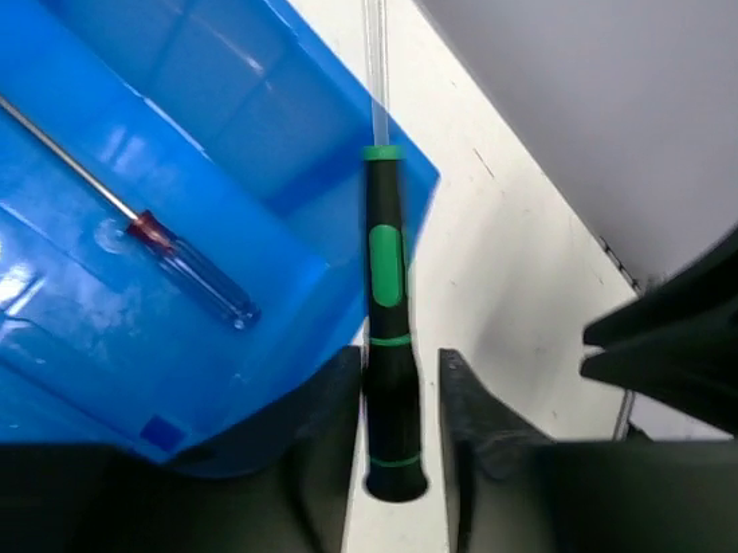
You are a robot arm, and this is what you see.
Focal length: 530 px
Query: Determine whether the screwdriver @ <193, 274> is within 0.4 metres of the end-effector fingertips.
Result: Yes
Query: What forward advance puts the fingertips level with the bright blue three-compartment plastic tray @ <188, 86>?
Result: Approx. 14.5 centimetres.
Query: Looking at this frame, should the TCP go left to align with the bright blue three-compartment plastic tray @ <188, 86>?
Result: Yes
